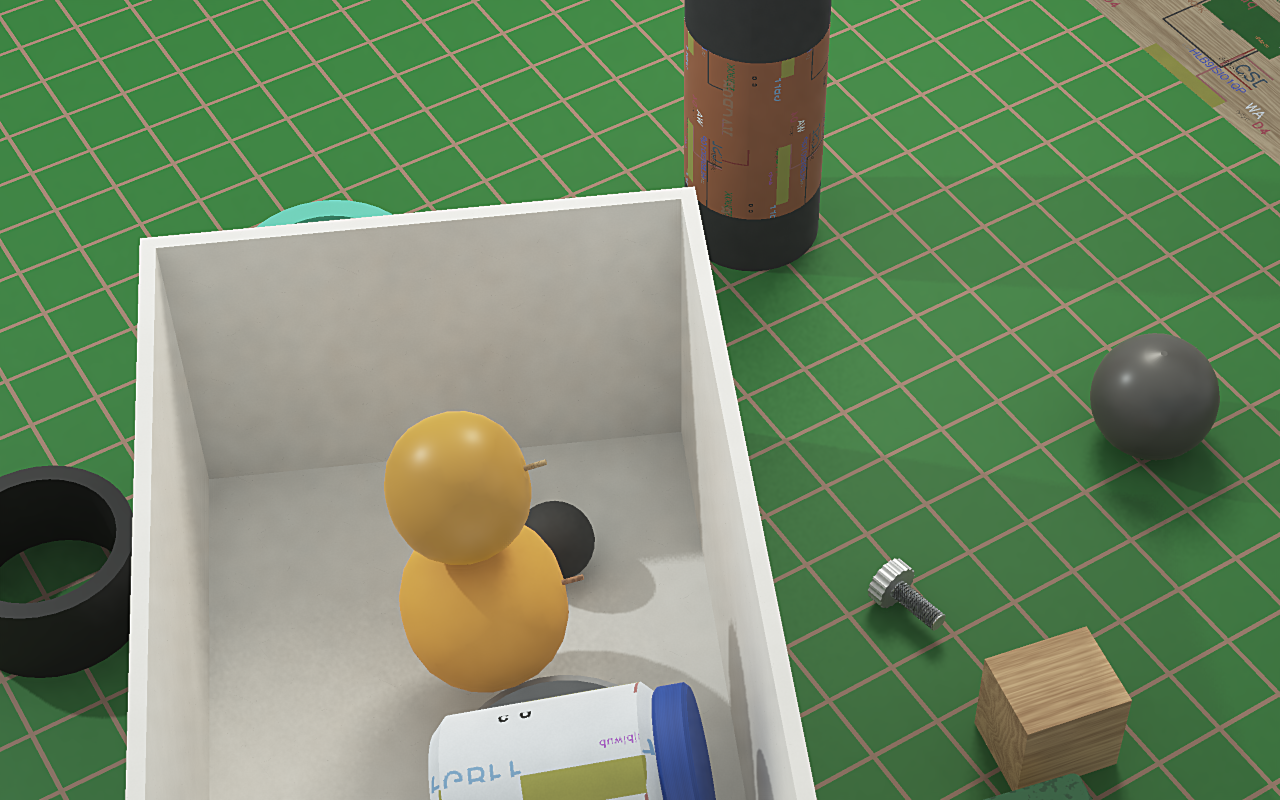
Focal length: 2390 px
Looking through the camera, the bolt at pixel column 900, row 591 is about 1.162 metres away.
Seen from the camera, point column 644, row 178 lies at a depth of 1.382 metres.
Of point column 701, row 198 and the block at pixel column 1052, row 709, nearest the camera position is the block at pixel column 1052, row 709.
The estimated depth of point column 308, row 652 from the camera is 1.158 metres.
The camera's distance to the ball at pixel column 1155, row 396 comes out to 1.189 metres.
